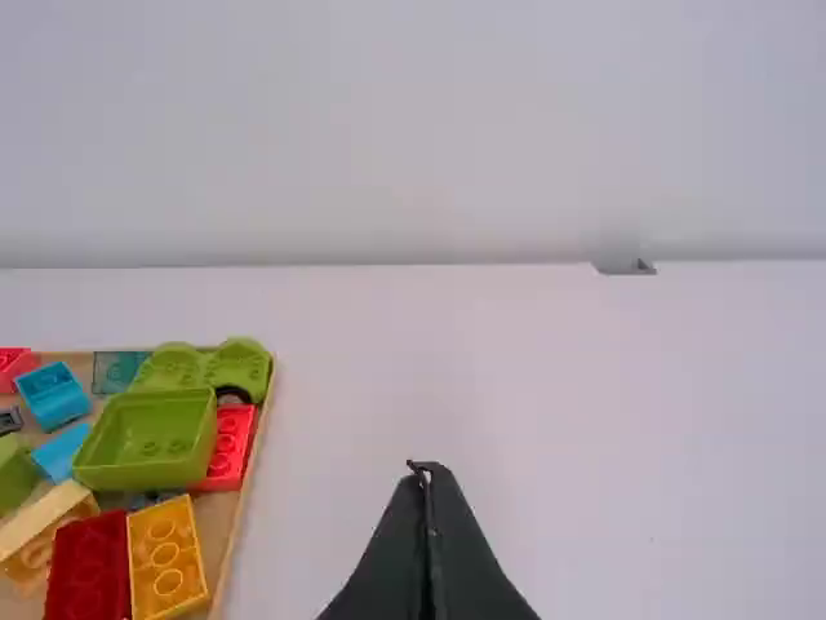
(1) Left/right offset of the tan tray at (x=220, y=510) with respect to the end effector? Use m. Return JSON. Positive means right.
Solution: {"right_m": -0.12}
(2) Figure out whether the yellow block at (x=168, y=581) lies left or right of the hand. Return JSON.
Solution: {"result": "left"}
(3) Distance the end effector must still advance to draw even with the tan tray at (x=220, y=510)? Use m. Return JSON.
Solution: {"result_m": 0.14}
